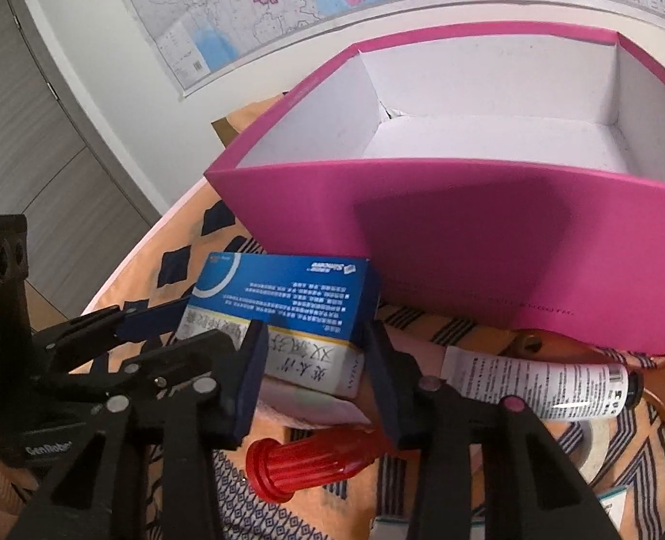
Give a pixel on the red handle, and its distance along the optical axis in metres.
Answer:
[316, 458], 0.110 metres

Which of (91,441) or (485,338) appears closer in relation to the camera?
(91,441)

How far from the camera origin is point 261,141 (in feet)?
0.61

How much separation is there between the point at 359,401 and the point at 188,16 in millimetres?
638

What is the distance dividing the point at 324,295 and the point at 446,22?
0.33 metres

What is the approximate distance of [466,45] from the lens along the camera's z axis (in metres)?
0.20

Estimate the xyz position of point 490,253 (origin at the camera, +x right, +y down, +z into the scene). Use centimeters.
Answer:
(6.0, -0.5, 10.0)

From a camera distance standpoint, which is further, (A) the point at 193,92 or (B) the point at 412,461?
(A) the point at 193,92

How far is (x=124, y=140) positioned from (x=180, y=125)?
0.58 metres

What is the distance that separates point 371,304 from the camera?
0.13 m

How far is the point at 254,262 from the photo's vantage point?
156mm

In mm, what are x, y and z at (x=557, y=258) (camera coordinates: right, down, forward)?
(80, -3, 83)

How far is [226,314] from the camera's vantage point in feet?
0.48

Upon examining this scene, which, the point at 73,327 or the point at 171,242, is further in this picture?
the point at 171,242

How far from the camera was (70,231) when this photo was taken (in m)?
0.89

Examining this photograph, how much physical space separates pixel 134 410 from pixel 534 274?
0.469 feet

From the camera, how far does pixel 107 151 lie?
958mm

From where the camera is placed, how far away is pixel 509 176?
7.0 centimetres
